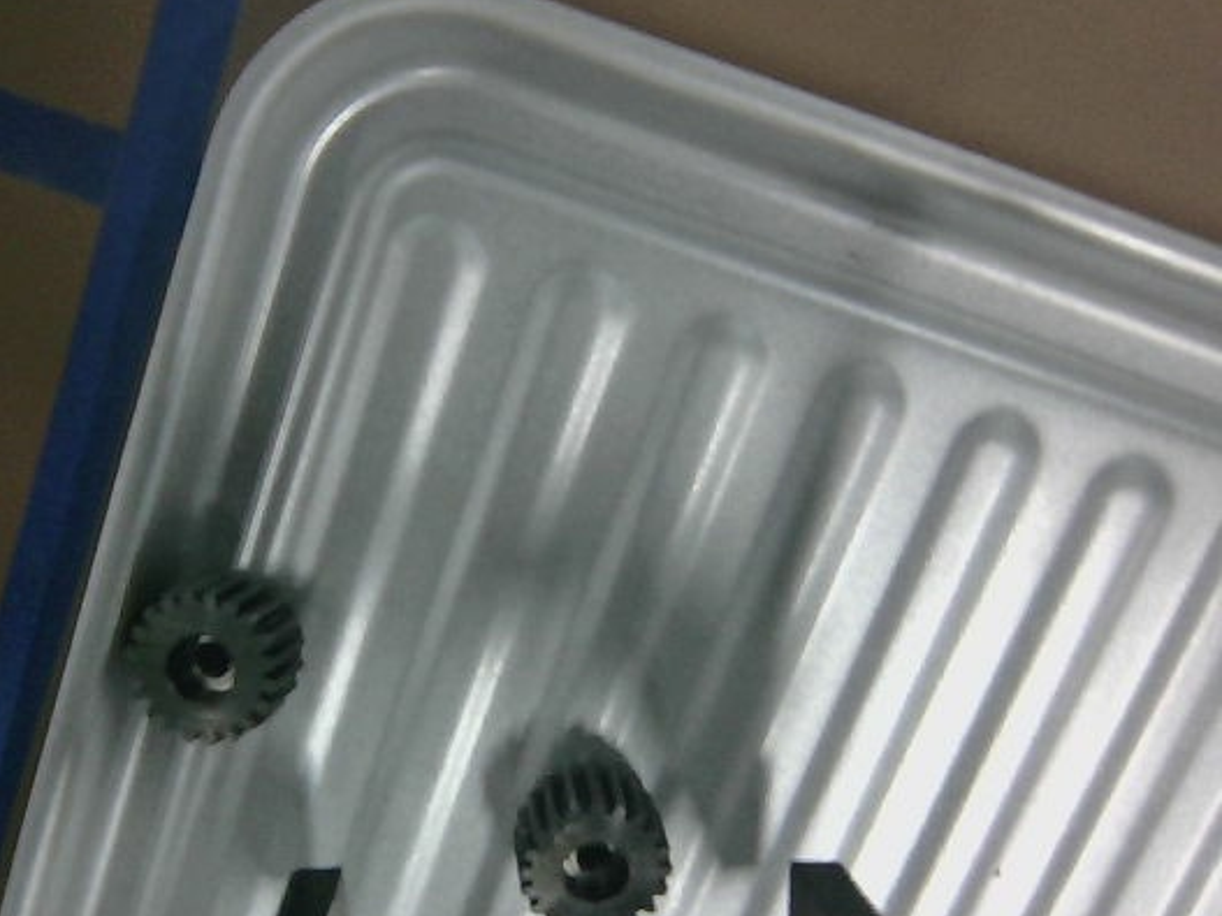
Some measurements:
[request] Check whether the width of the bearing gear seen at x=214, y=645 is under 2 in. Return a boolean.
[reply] True
